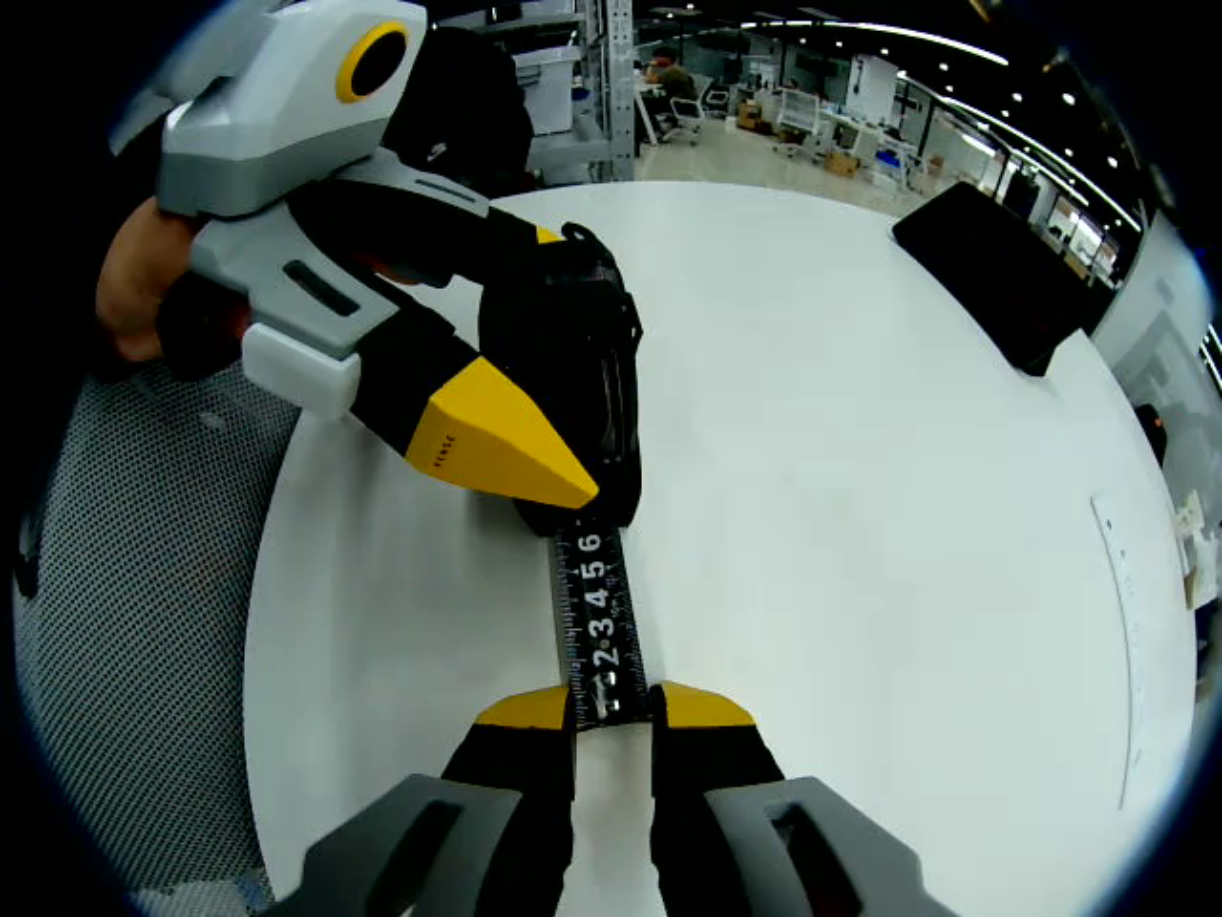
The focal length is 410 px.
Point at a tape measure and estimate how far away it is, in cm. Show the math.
Pixel: (596, 625)
Edge pixels: (558, 630), (633, 617)
Apparent span = sqrt((633 - 558)**2 + (630 - 617)**2) = 76 px
Actual span ~ 2.3 cm
Distance = focal length * actual span / apparent span = 410 * 2.3 / 76 = 12.4 cm
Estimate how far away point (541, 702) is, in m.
0.089
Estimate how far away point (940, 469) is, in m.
0.166
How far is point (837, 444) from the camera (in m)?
0.175
